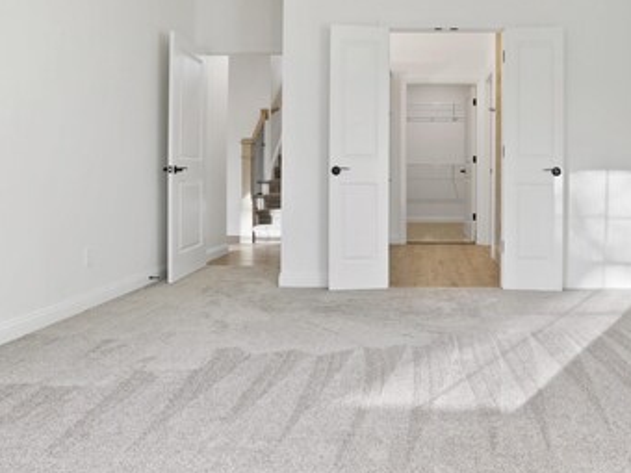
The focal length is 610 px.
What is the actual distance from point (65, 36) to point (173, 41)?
3.84 feet

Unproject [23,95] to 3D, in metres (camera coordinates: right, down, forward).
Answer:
(-1.56, -0.78, 3.56)

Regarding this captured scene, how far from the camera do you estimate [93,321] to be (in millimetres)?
3907

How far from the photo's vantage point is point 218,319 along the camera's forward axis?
3.90 meters

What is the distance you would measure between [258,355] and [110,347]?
771mm

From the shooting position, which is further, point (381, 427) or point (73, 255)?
point (73, 255)

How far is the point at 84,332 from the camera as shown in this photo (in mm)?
3653

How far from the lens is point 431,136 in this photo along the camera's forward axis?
10.8 meters

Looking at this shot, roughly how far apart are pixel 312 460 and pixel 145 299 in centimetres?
285

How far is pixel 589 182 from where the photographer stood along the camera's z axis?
452cm

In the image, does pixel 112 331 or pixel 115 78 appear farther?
pixel 115 78

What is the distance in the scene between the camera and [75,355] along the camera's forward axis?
3.22 meters

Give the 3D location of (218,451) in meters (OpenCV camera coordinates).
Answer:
(-0.29, 0.66, 2.05)

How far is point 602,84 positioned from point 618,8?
620 millimetres

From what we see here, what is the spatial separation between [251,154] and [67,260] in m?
5.02

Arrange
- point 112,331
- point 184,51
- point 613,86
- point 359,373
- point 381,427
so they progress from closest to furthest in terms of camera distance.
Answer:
1. point 381,427
2. point 359,373
3. point 112,331
4. point 613,86
5. point 184,51

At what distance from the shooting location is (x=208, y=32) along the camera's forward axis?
585 centimetres

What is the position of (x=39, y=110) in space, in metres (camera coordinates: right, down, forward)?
(-1.53, -0.73, 3.70)

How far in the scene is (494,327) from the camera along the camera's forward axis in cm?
350

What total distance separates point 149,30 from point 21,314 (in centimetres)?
246

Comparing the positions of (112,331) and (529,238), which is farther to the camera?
(529,238)

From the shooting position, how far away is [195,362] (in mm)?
3020

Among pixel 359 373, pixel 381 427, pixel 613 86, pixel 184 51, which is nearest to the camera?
pixel 381 427
